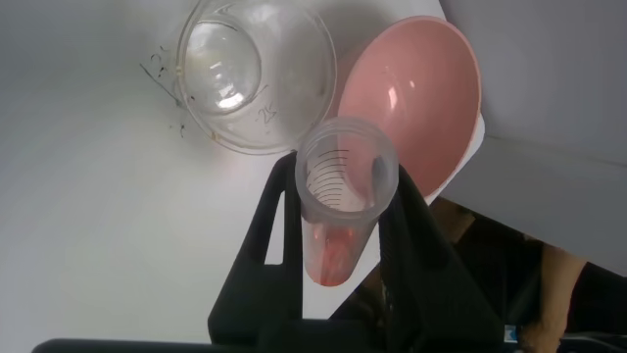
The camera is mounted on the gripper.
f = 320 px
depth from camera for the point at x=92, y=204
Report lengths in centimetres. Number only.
22.8
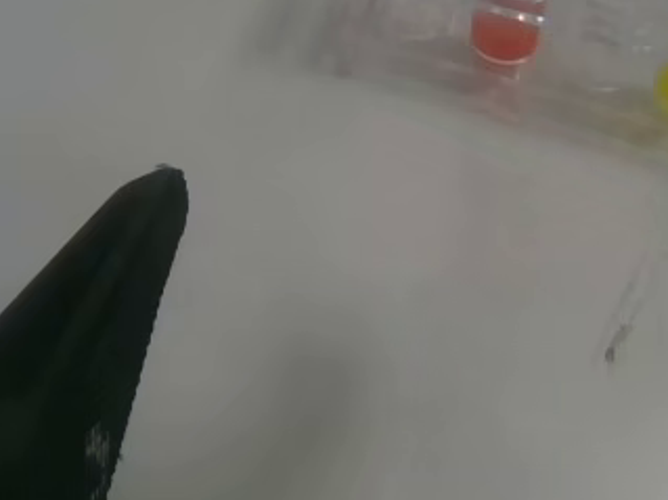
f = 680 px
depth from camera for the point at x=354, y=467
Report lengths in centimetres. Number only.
24.0
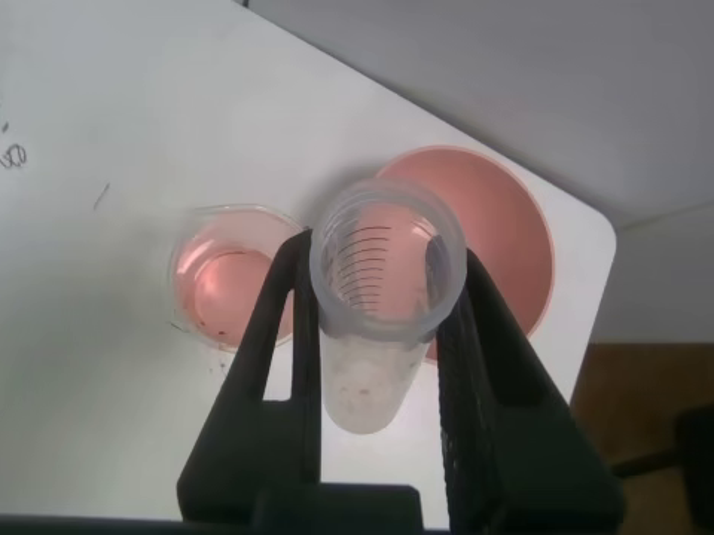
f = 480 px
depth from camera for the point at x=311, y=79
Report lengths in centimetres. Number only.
39.3
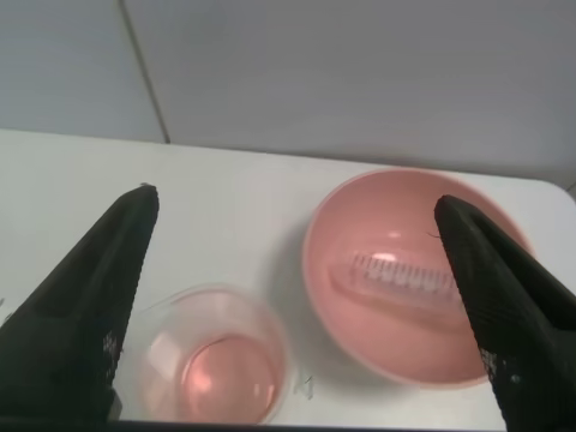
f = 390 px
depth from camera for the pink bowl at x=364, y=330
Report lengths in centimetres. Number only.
29.4
